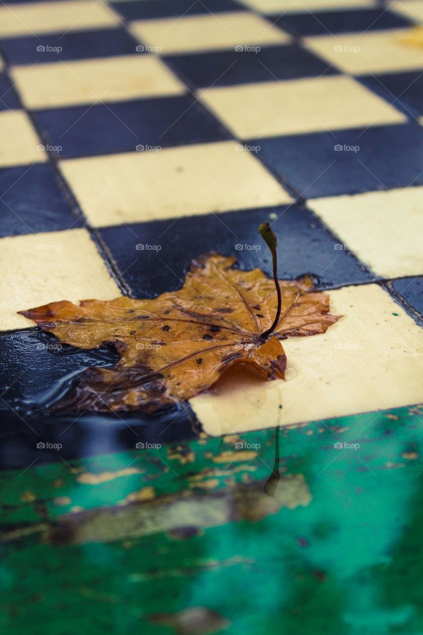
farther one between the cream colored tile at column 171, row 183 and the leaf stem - the cream colored tile
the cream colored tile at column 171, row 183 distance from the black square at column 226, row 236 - 0.044 m
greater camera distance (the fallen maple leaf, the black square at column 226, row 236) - the black square
